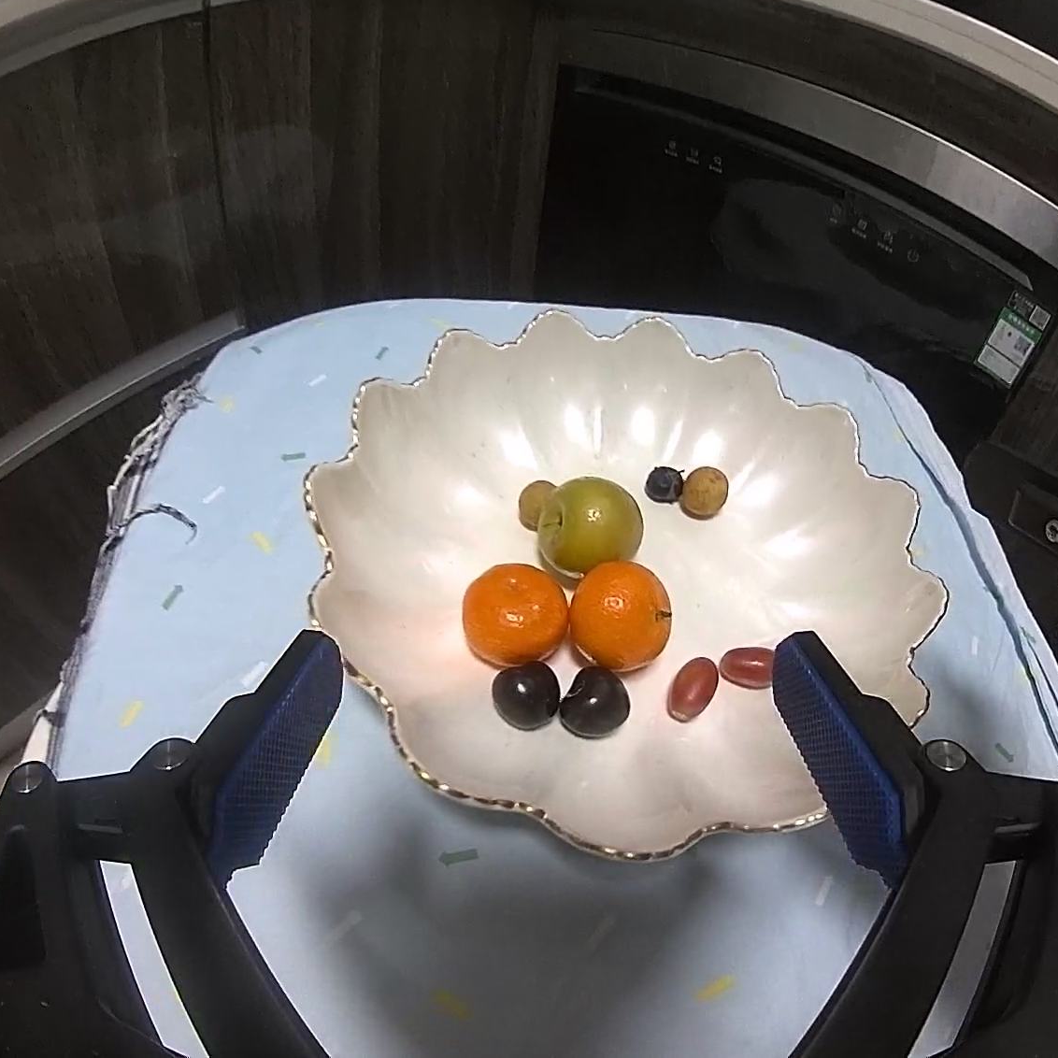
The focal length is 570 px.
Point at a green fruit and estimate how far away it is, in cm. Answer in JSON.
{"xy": [592, 520], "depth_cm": 24.6}
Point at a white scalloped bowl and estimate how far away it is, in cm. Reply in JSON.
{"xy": [415, 511], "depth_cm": 27.0}
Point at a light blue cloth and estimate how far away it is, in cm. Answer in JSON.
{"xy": [535, 946], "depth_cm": 16.1}
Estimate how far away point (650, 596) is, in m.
0.225
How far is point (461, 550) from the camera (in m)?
0.276
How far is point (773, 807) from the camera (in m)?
0.162
